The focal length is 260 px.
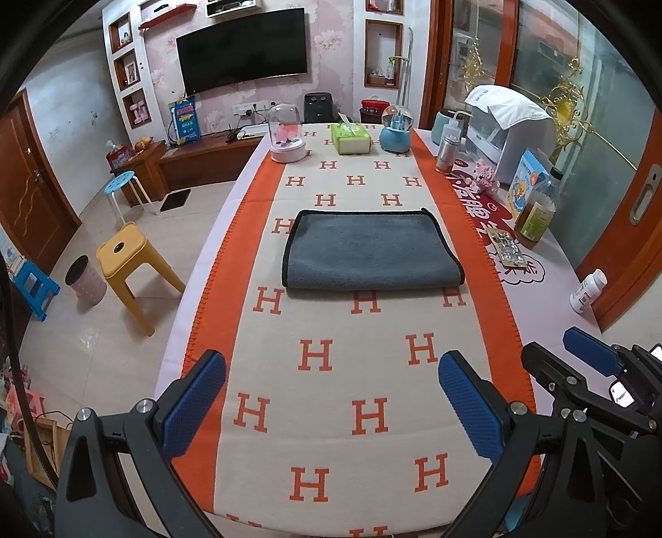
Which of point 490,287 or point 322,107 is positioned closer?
point 490,287

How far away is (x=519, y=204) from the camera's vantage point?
0.49 meters

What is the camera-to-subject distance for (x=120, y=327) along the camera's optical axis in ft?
3.81

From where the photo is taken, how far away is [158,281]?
1364 millimetres

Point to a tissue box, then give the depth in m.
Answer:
(350,139), 0.652 m

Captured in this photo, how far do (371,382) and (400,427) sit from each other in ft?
0.24

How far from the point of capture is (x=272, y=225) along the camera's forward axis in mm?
501

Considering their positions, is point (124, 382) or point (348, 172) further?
point (124, 382)

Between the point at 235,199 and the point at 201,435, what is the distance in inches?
20.03

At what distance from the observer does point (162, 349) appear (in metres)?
1.10

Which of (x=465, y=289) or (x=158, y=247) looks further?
(x=158, y=247)

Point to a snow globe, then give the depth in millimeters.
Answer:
(397,128), 659 millimeters

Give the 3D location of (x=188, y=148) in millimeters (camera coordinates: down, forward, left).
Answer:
(-1172, 1794, 1260)

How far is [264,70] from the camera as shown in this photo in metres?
1.49

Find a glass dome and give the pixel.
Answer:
(286, 133)

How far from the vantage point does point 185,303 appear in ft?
1.27

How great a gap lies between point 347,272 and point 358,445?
25.0 centimetres

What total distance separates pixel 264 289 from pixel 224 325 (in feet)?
0.29

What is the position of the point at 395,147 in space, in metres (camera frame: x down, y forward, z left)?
(-0.409, 0.693, -0.203)

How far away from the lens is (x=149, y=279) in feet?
4.49

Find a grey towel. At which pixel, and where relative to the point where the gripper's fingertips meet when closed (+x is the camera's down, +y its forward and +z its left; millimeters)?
(368, 250), offset (-86, 305, -67)
